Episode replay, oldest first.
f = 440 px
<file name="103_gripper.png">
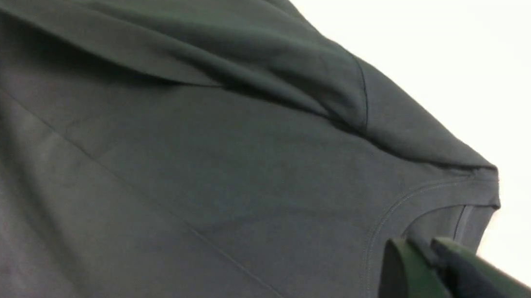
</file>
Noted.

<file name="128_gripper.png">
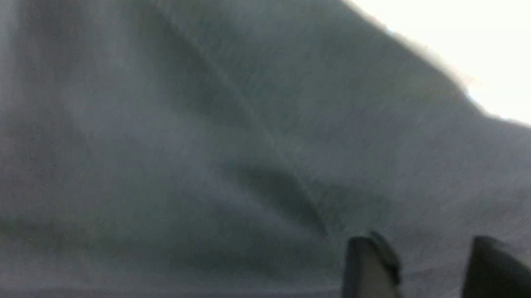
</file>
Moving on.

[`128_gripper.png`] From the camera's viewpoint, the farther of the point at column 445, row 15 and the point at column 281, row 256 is the point at column 281, row 256.
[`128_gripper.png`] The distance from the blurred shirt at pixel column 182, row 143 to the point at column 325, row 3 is 69 mm.
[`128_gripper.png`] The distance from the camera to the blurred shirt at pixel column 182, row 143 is 159 mm.
